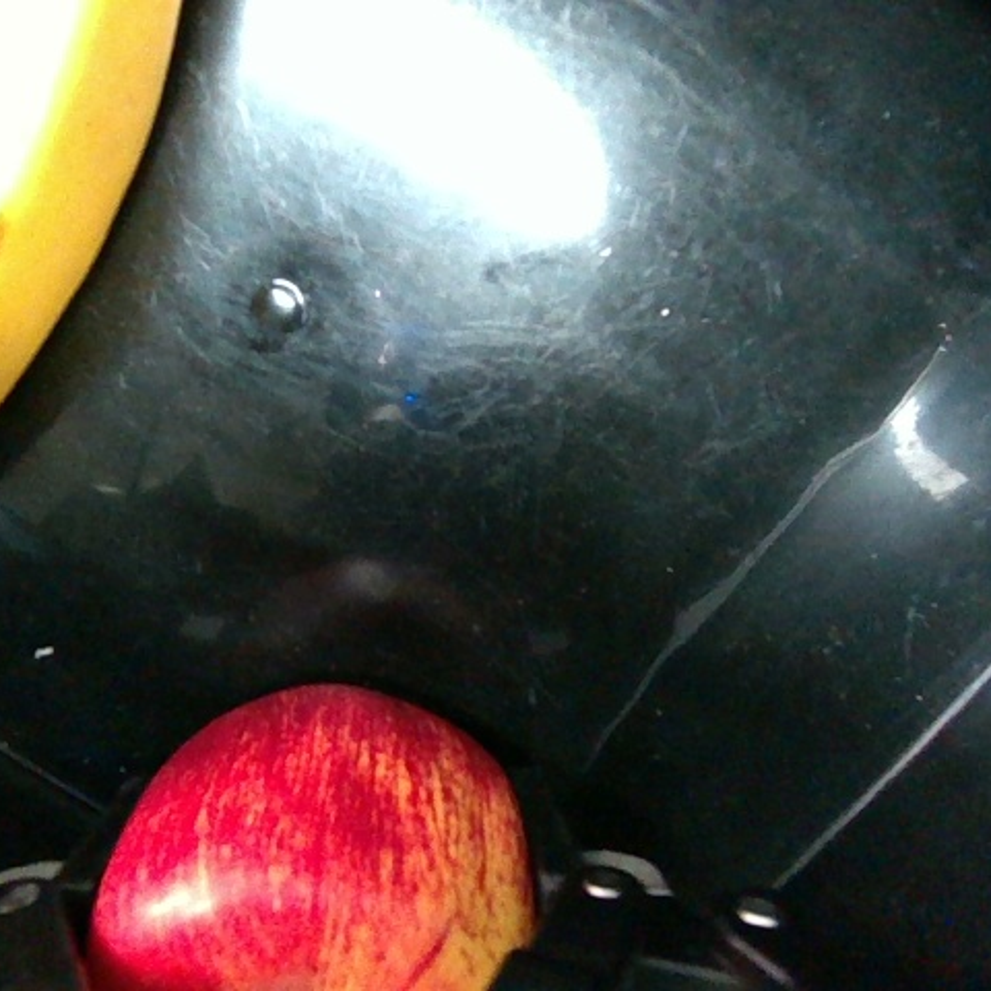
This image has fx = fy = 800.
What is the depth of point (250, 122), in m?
0.131
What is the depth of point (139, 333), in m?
0.144
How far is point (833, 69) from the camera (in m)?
0.124
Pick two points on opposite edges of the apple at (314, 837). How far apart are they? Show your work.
True span ≈ 6.2 cm
Edge pixels: (120, 837), (525, 837)
Apparent span = 525 - 120 = 405 px
